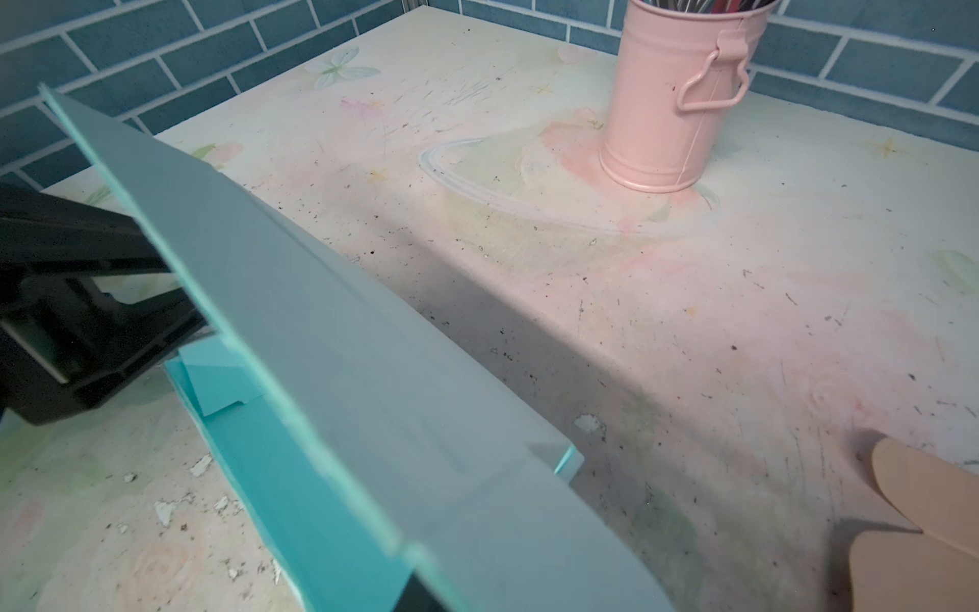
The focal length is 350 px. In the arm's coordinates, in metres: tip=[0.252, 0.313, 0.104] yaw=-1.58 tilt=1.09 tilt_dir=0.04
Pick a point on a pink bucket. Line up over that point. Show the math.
Pink bucket: at (685, 54)
Going straight down, the gripper lands at: (511, 547)
Error right in the image ≈ 0.123 m
Error up in the image ≈ 0.243 m
Image right, in the arm's axes = (cos(yaw), sin(yaw)) = (cos(-1.58), sin(-1.58)) = (-0.009, -1.000)
Image up, in the arm's axes = (-sin(yaw), cos(yaw)) = (1.000, -0.009)
Move = error right × image right + error up × image up = 0.123 × (-0.009, -1.000) + 0.243 × (1.000, -0.009) = (0.242, -0.125) m
New position = tip + move = (0.252, 0.313) + (0.242, -0.125) = (0.494, 0.188) m
Length of the move = √(0.242² + (-0.125)²) = 0.272 m
Lined up already (within 0.02 m)? 0.272 ≥ 0.02, so no
